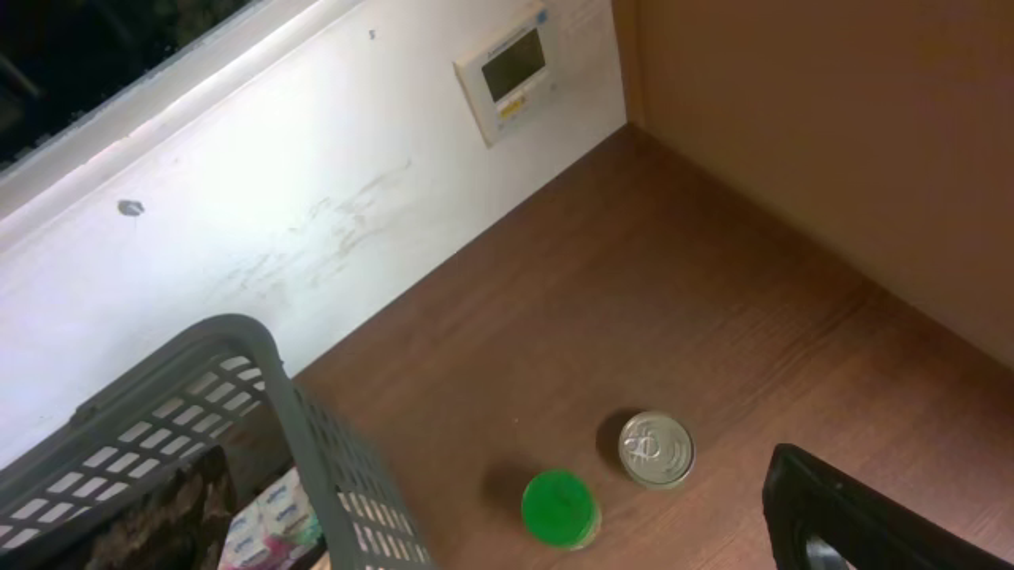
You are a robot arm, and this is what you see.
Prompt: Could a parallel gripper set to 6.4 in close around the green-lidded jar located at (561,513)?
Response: yep

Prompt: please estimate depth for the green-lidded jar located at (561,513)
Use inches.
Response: It's 18.5 in away.

